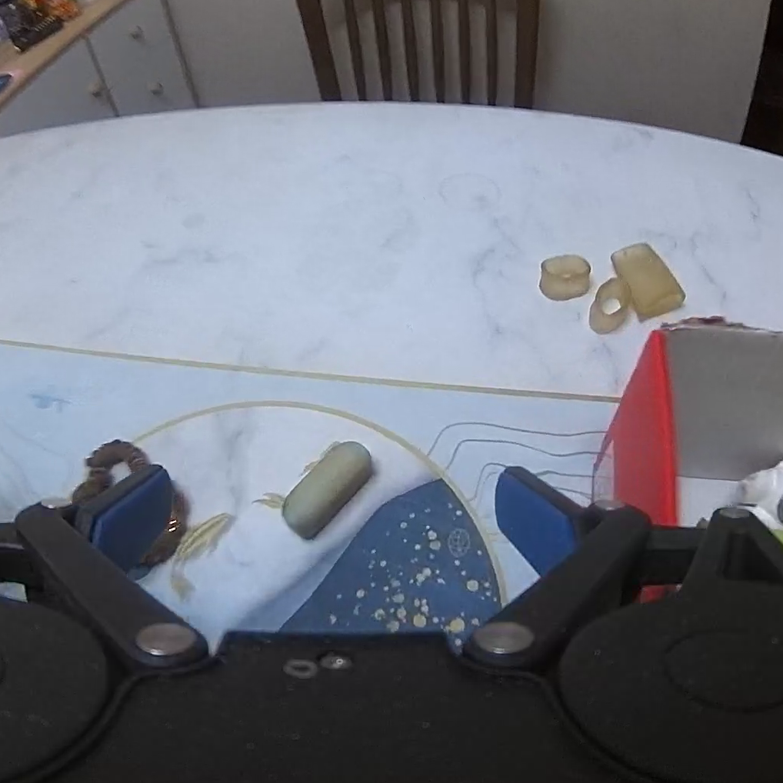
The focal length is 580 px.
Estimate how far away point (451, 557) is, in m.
0.25
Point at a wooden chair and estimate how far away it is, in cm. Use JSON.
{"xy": [415, 24], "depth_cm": 98.1}
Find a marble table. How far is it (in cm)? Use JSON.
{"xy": [311, 216], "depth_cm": 41.1}
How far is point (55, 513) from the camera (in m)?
0.08
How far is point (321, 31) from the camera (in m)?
0.97
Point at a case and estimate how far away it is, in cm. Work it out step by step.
Pixel: (328, 489)
Edges: (284, 522), (362, 444)
Apparent size = √((362 − 284)² + (522 − 444)²) = 110 px
Physical size ≈ 5.2 cm
Distance = focal length × physical size ÷ apparent size = 580 × 5.2 ÷ 110 = 27.4 cm
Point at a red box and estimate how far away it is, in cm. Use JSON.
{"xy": [642, 447], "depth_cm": 17.6}
